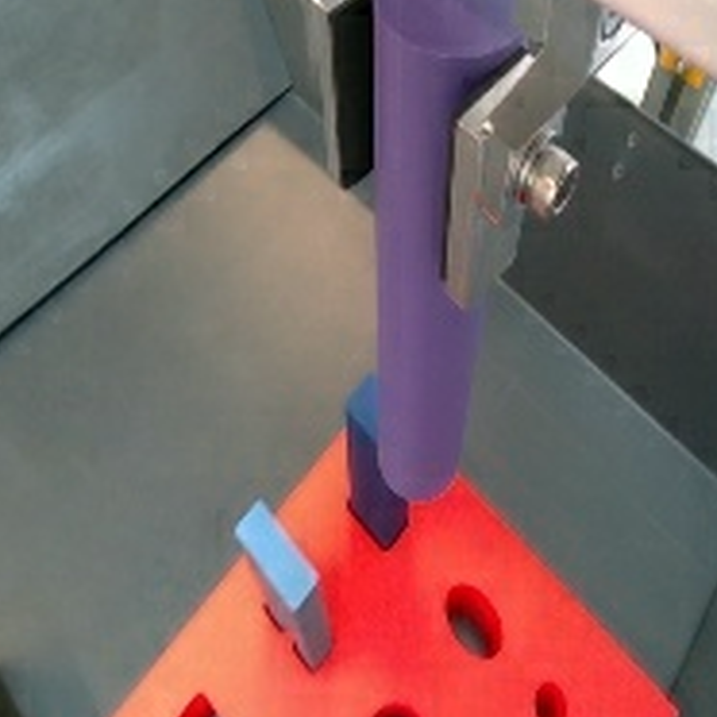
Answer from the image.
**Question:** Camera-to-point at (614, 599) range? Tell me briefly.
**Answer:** Maybe 40.5 centimeters.

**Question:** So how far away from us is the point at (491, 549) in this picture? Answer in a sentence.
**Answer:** It's roughly 37.0 centimeters from the lens.

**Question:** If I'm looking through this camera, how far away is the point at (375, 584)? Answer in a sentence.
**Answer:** It's about 36.4 centimeters away.

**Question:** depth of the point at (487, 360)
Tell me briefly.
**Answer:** Maybe 48.0 centimeters.

